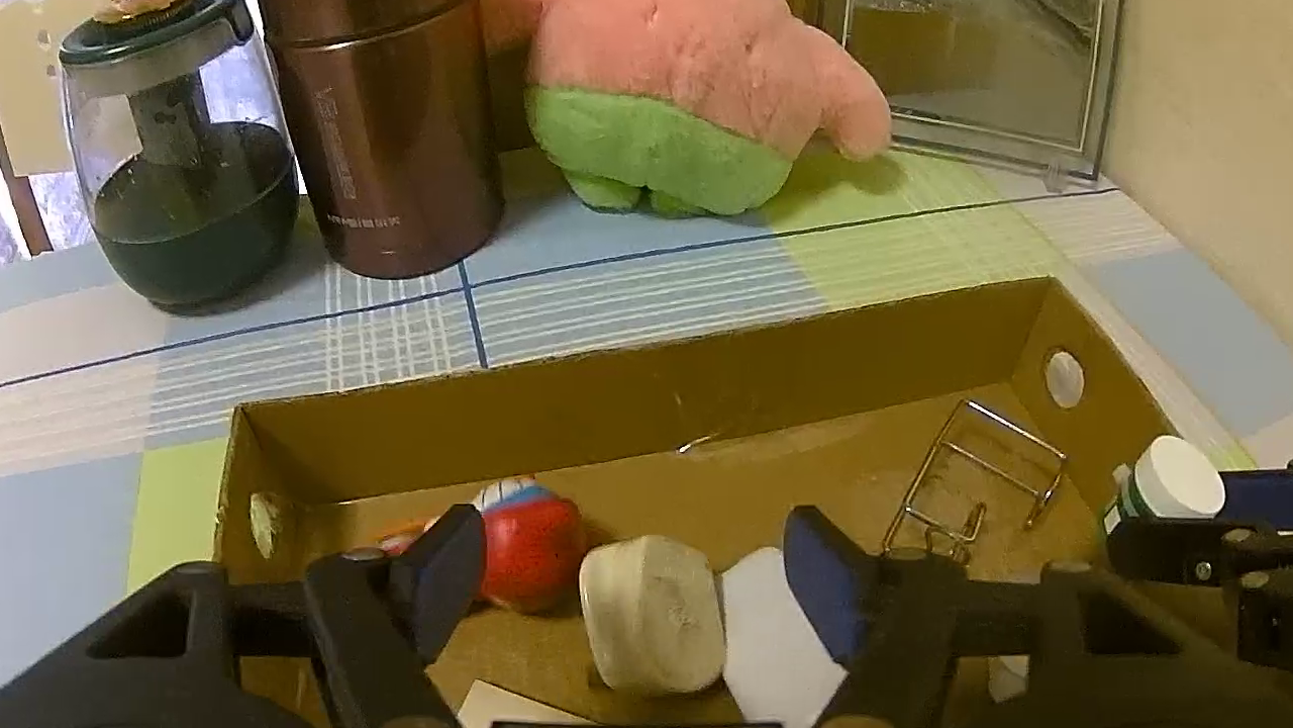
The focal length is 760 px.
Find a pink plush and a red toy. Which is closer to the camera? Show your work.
Pink plush: pixel (698, 38), depth ≈ 34.0 cm
Red toy: pixel (533, 544), depth ≈ 22.7 cm
Depths: 22.7 < 34.0
Closer to the camera: red toy
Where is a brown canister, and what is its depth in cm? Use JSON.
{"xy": [377, 89], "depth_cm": 32.5}
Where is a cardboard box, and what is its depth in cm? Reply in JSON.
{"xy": [660, 382], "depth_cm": 27.6}
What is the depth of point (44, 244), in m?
0.996
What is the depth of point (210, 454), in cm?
29.7
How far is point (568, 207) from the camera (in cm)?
43.2
